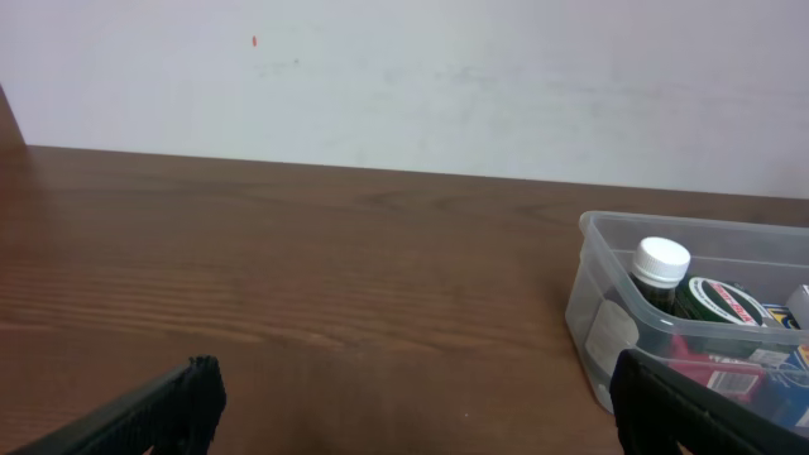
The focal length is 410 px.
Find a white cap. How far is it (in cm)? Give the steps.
Position in the image: (661, 260)
Opposite edges: (636, 253), (685, 272)
Span in pixels = √((685 − 636)² + (272 − 253)²) = 53 px
Real span ≈ 3.1 cm
Distance from the camera = focal length × real span / span in pixels = 410 × 3.1 / 53 = 24.0 cm
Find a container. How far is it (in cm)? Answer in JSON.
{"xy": [751, 254], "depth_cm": 33.1}
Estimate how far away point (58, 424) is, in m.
0.25
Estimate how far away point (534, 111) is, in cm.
56.3
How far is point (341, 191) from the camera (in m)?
0.55
